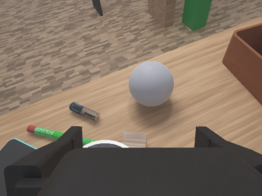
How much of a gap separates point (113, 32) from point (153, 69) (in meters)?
1.648

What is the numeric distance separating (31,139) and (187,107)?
24.0cm

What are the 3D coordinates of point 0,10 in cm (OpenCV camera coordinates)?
(-159.8, -107.0, 225.3)

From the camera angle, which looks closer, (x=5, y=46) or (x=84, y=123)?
(x=84, y=123)

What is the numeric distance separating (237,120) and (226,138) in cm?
3.6

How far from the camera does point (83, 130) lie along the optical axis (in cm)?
27.5

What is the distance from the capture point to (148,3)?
1.818 metres

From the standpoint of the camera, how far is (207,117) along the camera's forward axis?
26.9 centimetres

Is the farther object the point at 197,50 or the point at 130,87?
the point at 197,50

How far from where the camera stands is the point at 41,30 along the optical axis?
190.4 cm

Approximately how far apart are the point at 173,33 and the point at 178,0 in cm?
62.7

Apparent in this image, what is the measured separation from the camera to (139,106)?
0.955 feet

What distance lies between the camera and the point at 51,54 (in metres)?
1.647

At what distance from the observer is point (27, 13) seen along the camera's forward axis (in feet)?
7.085

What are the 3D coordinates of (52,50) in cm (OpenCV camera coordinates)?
(-72.4, -43.8, 168.3)

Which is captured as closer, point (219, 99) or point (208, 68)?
point (219, 99)

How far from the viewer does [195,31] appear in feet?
5.437
